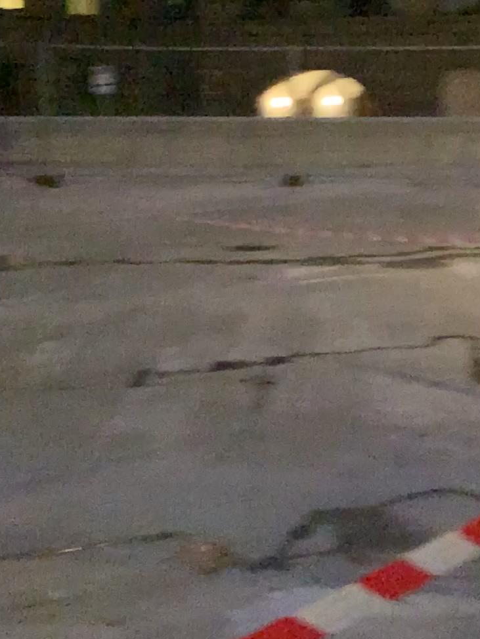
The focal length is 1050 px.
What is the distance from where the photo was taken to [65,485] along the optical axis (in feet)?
14.1

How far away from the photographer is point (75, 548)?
372 cm

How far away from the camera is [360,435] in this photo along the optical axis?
15.4 ft

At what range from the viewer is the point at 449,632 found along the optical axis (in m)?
3.01

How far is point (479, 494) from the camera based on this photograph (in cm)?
407

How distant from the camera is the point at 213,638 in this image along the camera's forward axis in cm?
307

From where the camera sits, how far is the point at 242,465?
4.42 meters
